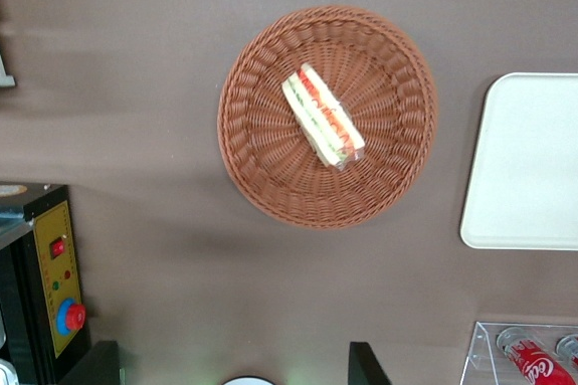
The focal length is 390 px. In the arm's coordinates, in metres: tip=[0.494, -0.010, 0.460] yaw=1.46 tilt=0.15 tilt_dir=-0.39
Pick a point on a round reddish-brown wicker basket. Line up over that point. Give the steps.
Round reddish-brown wicker basket: pixel (254, 168)
Going straight down, the gripper lands at: (268, 165)
Error right in the picture ≈ -0.020 m
Error up in the picture ≈ -0.002 m
Picture right, in the arm's axes = (cos(yaw), sin(yaw)) = (cos(1.46), sin(1.46)) = (0.111, 0.994)
Picture up, in the arm's axes = (-sin(yaw), cos(yaw)) = (-0.994, 0.111)
Move = error right × picture right + error up × picture up = -0.020 × (0.111, 0.994) + (-0.002) × (-0.994, 0.111) = (0.000, -0.020) m
New position = tip + move = (0.494, -0.010) + (0.000, -0.020) = (0.494, -0.030) m
Distance to move = √(0.000² + (-0.020)²) = 0.02000 m
Lined up to begin with (within 0.02 m)? 0.02000 ≥ 0.02, so no
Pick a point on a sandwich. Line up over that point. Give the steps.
Sandwich: pixel (323, 117)
Going straight down, the gripper lands at: (268, 165)
Error right in the picture ≈ 0.071 m
Error up in the picture ≈ 0.074 m
Picture right, in the arm's axes = (cos(yaw), sin(yaw)) = (cos(1.46), sin(1.46)) = (0.111, 0.994)
Picture up, in the arm's axes = (-sin(yaw), cos(yaw)) = (-0.994, 0.111)
Move = error right × picture right + error up × picture up = 0.071 × (0.111, 0.994) + 0.074 × (-0.994, 0.111) = (-0.066, 0.079) m
New position = tip + move = (0.494, -0.010) + (-0.066, 0.079) = (0.428, 0.069) m
Distance to move = √((-0.066)² + 0.079²) = 0.103 m
Lined up to begin with (within 0.02 m)? 0.103 ≥ 0.02, so no
